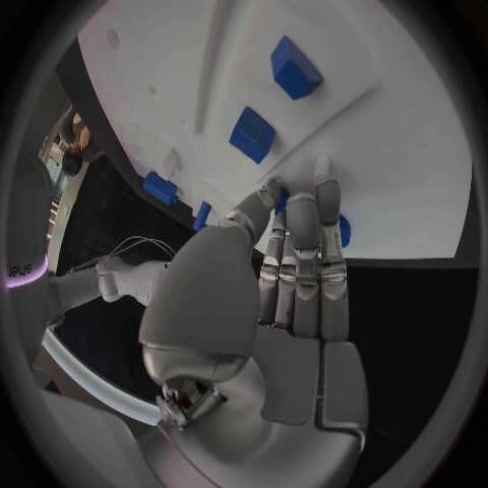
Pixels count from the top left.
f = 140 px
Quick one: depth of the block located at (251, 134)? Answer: 6.4 centimetres.
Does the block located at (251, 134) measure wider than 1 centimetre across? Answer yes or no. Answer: Yes.
